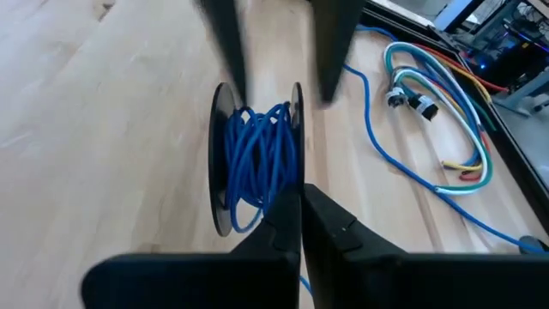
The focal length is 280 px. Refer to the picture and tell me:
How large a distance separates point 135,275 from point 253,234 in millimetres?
35

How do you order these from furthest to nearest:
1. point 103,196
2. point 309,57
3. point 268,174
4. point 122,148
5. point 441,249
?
point 309,57
point 441,249
point 122,148
point 103,196
point 268,174

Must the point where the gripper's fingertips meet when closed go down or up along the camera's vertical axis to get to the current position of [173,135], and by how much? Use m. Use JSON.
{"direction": "up", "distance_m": 0.032}

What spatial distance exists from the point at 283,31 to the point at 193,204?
0.28 metres

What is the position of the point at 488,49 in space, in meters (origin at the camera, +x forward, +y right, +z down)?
(2.654, 2.088, -0.994)

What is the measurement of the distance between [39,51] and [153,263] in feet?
0.87

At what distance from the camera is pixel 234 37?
3.75 inches

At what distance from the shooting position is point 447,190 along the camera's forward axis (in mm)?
293

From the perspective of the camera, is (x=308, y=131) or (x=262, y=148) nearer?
(x=262, y=148)

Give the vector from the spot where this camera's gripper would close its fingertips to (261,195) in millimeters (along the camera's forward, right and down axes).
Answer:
(9, -16, 0)

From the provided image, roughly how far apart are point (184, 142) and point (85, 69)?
0.10 metres

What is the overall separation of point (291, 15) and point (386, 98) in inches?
7.37

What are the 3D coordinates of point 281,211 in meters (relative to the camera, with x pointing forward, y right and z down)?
(0.080, 0.002, 0.017)

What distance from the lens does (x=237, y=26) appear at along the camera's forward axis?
0.310 feet

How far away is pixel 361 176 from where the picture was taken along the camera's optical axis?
10.63 inches

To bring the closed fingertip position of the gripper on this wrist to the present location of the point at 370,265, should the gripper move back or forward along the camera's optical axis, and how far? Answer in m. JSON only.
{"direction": "back", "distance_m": 0.061}

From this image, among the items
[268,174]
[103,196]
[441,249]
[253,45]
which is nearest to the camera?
[268,174]

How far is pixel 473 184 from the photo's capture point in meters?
0.33

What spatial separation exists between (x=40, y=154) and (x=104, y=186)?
1.72 inches

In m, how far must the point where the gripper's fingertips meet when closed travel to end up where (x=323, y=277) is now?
0.04

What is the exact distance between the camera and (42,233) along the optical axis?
151 mm

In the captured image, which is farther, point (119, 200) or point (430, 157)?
point (430, 157)

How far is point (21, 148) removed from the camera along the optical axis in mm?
171

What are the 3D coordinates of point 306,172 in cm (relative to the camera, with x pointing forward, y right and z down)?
(24.6, 2.9, 1.9)

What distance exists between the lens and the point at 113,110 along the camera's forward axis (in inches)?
8.30

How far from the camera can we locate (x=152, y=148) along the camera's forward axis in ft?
0.67
